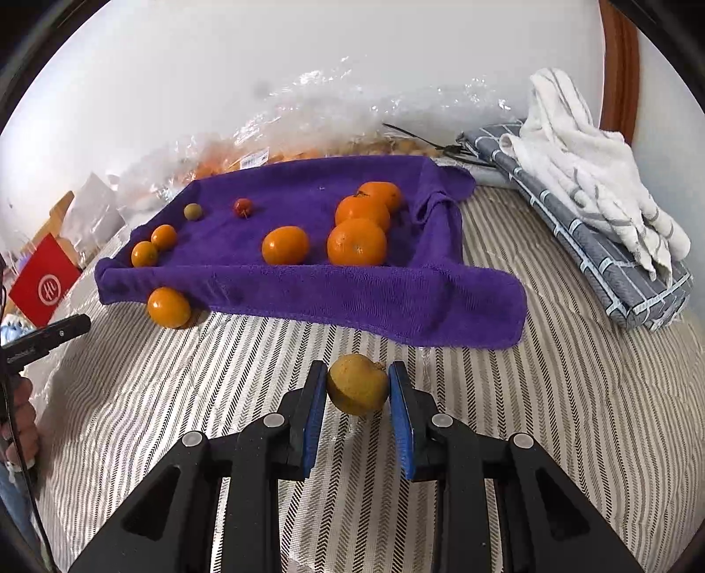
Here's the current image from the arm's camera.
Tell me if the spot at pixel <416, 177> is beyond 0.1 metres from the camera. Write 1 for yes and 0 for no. 1
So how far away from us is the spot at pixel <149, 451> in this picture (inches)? Approx. 4.3 inches.
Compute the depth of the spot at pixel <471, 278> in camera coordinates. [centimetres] Approx. 13.3 centimetres.
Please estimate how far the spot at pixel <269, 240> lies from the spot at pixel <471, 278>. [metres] Approx. 0.136 metres.
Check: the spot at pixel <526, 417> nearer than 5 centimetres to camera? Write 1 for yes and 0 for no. 0
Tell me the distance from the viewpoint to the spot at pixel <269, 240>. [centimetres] Approx. 18.5 centimetres.
